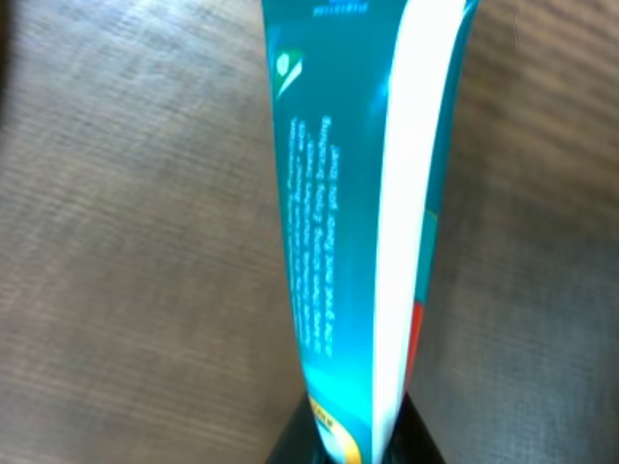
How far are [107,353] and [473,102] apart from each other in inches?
3.28

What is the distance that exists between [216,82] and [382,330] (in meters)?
0.050

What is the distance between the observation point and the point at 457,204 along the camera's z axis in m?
0.090

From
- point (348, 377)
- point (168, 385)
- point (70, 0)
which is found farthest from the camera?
point (168, 385)

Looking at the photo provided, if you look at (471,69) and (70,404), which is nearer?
(471,69)

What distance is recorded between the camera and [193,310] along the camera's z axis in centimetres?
10.1

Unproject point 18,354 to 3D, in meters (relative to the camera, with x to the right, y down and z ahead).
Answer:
(-0.057, 0.024, 0.107)

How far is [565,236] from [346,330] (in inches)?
1.99

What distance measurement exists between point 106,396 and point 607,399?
10.1 centimetres

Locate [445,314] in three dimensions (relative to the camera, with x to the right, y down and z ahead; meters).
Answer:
(0.026, 0.016, 0.096)

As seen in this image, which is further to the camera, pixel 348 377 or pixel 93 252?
pixel 93 252

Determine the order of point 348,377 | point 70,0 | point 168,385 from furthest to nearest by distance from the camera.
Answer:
point 168,385 → point 70,0 → point 348,377

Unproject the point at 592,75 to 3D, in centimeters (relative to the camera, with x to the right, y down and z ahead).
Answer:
(4.7, -2.6, 8.1)

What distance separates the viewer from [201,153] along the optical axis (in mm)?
92

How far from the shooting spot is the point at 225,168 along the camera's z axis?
9.2 cm

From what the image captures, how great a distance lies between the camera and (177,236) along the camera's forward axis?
9.7 cm

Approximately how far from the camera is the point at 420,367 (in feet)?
0.329

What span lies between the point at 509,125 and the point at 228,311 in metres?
0.061

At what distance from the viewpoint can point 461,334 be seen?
0.097 meters

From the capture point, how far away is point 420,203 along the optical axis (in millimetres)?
61

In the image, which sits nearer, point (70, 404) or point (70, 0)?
point (70, 0)

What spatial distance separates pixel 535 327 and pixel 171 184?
7.3 centimetres

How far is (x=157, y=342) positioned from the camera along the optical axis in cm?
10.4
